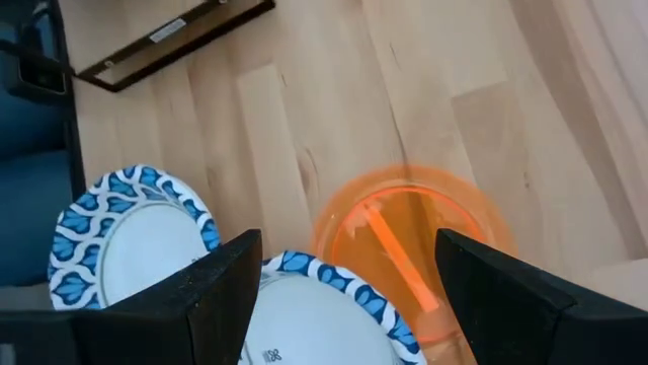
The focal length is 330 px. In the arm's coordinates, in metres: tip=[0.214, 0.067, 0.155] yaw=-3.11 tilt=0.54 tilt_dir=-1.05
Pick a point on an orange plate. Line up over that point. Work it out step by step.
Orange plate: pixel (425, 243)
Going straight down, the gripper lands at: (390, 229)
Offset right in the picture: about 0.027 m
Offset up in the picture: about -0.011 m
Picture right, in the arm's axes = (cos(yaw), sin(yaw)) = (cos(-3.11), sin(-3.11)) = (-1.000, -0.032)
Picture up, in the arm's axes = (-sin(yaw), cos(yaw)) = (0.032, -1.000)
Move = offset right * picture right + offset up * picture up = 0.027 * (-1.000, -0.032) + (-0.011) * (0.032, -1.000) = (-0.027, 0.010) m
Goal = tip + move = (0.214, 0.067) + (-0.027, 0.010) = (0.187, 0.077) m
Distance to move = sqrt((-0.027)^2 + 0.010^2) = 0.029 m
Lined up before the move (within 0.02 m)? 0.029 >= 0.02, so no
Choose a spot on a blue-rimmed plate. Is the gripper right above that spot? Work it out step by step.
Blue-rimmed plate: pixel (304, 324)
Going straight down, the gripper lands at: (390, 229)
Offset right in the picture: about -0.071 m
Offset up in the picture: about -0.079 m
Picture right, in the arm's axes = (cos(yaw), sin(yaw)) = (cos(-3.11), sin(-3.11)) = (-1.000, -0.032)
Picture up, in the arm's axes = (-sin(yaw), cos(yaw)) = (0.032, -1.000)
Move = offset right * picture right + offset up * picture up = -0.071 * (-1.000, -0.032) + (-0.079) * (0.032, -1.000) = (0.068, 0.081) m
Goal = tip + move = (0.214, 0.067) + (0.068, 0.081) = (0.282, 0.148) m
Distance to move = sqrt(0.068^2 + 0.081^2) = 0.106 m
Lined up (within 0.02 m)? 0.106 >= 0.02, so no
